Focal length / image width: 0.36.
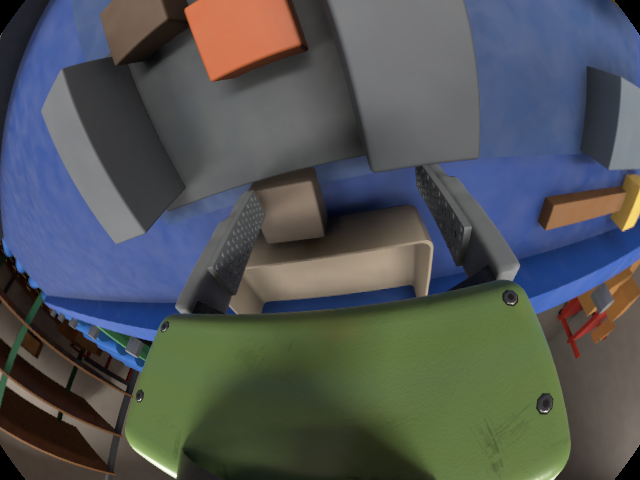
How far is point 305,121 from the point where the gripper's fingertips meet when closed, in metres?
0.045

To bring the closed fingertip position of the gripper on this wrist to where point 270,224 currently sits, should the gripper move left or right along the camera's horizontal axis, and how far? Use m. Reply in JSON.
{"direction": "left", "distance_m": 0.047}

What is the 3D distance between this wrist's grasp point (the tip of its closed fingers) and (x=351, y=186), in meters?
0.042

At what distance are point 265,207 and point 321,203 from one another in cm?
4.3

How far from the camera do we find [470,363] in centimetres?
3.1

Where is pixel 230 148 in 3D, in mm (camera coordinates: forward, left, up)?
(142, 62, 64)

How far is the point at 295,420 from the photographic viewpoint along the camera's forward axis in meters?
0.032

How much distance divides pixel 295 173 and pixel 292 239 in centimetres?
5.2

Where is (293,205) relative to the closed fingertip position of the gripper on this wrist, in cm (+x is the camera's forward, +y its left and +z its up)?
(1.8, 2.8, -1.0)

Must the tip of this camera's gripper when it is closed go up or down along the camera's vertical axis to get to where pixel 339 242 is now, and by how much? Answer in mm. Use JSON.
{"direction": "down", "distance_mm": 36}

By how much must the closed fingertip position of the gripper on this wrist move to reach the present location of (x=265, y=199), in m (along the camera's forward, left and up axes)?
(0.016, 0.048, -0.005)

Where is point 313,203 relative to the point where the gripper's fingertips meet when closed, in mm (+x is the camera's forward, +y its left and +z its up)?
(16, 14, -9)

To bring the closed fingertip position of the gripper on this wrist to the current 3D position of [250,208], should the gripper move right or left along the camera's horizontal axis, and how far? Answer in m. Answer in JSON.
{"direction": "left", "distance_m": 0.053}

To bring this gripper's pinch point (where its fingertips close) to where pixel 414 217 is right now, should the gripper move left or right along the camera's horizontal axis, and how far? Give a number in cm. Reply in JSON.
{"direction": "right", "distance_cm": 6.5}

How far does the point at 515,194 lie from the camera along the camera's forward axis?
0.164 m

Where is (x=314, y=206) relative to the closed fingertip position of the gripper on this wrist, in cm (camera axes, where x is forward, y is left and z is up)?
(1.8, 1.3, -1.1)

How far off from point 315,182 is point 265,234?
5.8 centimetres

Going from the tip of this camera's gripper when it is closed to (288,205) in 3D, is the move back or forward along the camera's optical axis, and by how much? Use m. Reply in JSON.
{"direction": "forward", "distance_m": 0.018}

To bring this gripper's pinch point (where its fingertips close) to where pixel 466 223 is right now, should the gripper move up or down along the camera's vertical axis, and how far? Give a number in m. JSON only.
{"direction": "down", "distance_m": 0.028}

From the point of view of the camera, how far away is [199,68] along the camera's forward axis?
0.103 m
